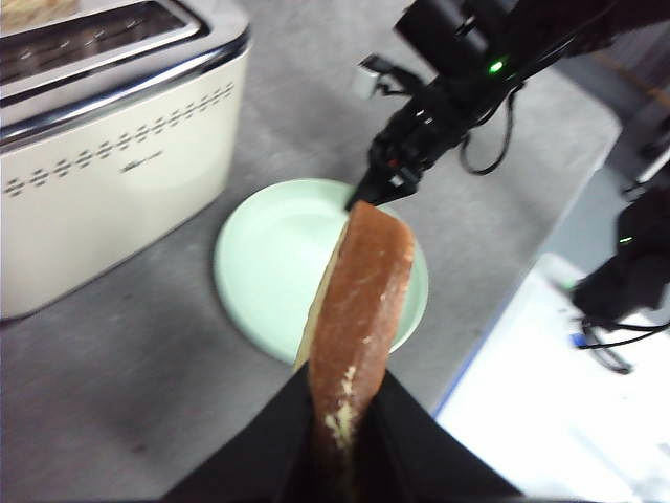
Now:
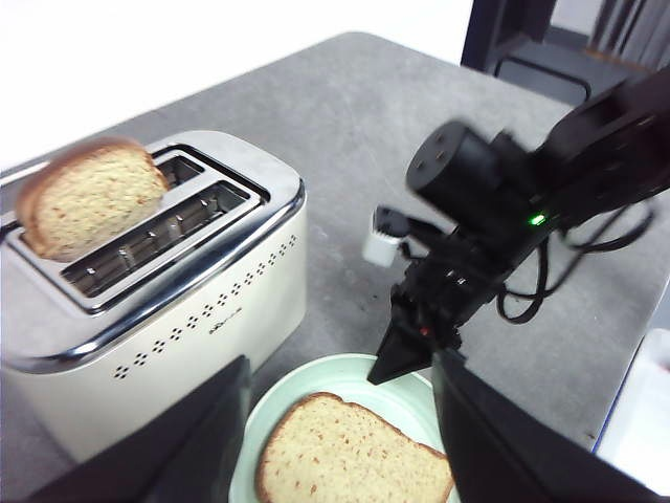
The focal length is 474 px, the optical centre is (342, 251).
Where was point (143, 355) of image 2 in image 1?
[43, 174]
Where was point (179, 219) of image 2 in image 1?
[97, 37]
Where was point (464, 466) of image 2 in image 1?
on the gripper
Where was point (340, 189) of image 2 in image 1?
[276, 68]
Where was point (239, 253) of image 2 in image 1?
[169, 81]
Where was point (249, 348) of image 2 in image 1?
[167, 202]
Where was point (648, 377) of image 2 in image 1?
[535, 291]
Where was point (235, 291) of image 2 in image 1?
[158, 128]
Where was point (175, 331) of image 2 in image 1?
[83, 155]
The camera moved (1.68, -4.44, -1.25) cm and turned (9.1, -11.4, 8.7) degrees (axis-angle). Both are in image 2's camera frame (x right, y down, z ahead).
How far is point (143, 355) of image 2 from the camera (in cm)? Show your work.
Match in image 1: (43, 174)
Lens distortion: small
With the camera's turn undone = (43, 174) rotated by (-9.1, 11.4, -8.7) degrees = (161, 288)
Disparity in y = 288 - 355 = -67 px
Pixels from centre = 288 - 251 = 37 px
Depth = (focal length * move down - pixels from centre * move ahead) / disparity = (474 * (-4.44) - 37 * (-1.25)) / (-67) = (-2104.56 - (-46.25)) / (-67) = -2058.31 / (-67) = 30.7 cm
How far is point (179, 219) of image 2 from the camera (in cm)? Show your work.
Match in image 1: (97, 37)
Lens distortion: small
With the camera's turn undone = (97, 37) rotated by (-9.1, 11.4, -8.7) degrees = (195, 162)
Disparity in y = 162 - 219 = -57 px
Pixels from centre = 162 - 251 = -89 px
Depth = (focal length * move down - pixels from centre * move ahead) / disparity = (474 * (-4.44) - (-89) * (-1.25)) / (-57) = (-2104.56 - 111.25) / (-57) = -2215.81 / (-57) = 38.9 cm
